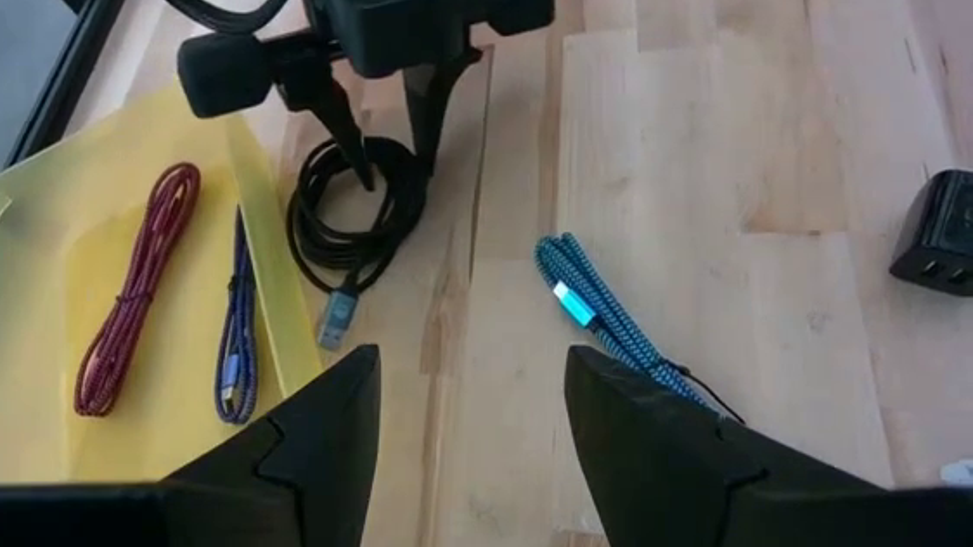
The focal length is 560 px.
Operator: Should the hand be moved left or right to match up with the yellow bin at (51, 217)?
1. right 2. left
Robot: 2. left
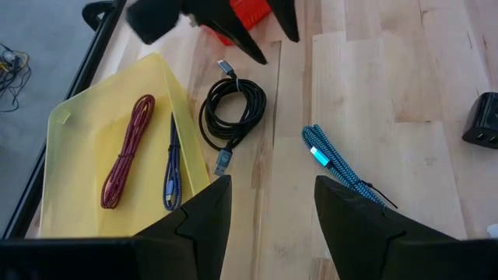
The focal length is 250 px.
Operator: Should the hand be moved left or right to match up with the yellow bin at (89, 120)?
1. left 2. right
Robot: 1. left
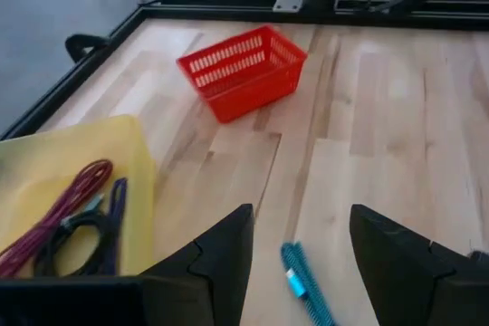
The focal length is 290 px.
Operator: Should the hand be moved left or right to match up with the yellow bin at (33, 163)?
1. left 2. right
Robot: 1. left
